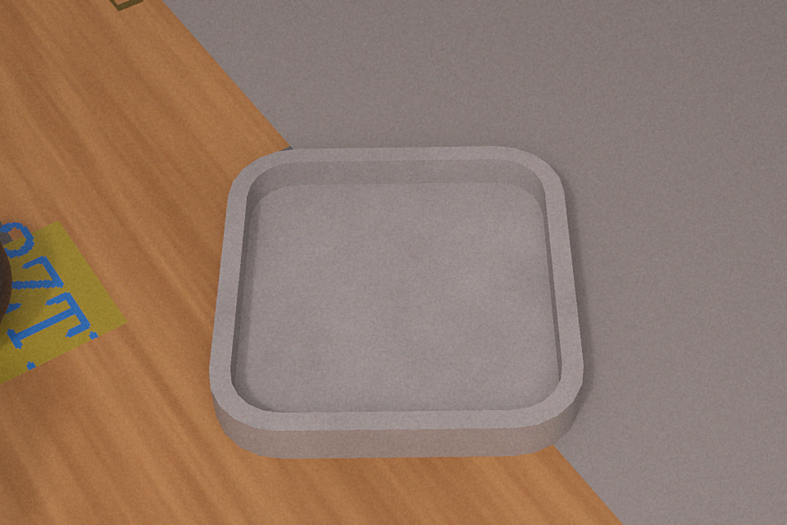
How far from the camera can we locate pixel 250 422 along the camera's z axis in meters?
0.347

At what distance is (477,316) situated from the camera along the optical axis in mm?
380

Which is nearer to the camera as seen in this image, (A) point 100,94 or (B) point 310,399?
(B) point 310,399

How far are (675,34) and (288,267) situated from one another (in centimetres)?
16.2

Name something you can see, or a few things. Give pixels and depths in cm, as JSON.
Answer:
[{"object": "tray", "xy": [396, 305], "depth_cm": 38.3}]

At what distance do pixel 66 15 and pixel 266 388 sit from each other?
0.591ft

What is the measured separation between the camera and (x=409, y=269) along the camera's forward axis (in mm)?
392

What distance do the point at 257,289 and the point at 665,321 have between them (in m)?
0.114

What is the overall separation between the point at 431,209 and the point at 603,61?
0.295 ft

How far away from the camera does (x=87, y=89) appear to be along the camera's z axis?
0.450m

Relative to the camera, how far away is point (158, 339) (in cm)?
38.1

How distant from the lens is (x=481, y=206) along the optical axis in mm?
407

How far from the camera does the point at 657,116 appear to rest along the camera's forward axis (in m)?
0.436

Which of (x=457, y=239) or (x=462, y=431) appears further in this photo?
(x=457, y=239)

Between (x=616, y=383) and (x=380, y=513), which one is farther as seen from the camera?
(x=616, y=383)

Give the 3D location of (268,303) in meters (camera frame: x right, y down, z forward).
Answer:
(-0.035, 0.012, 0.384)

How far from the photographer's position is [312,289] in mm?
388

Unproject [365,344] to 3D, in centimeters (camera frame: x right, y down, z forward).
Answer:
(-0.8, 2.2, 37.4)
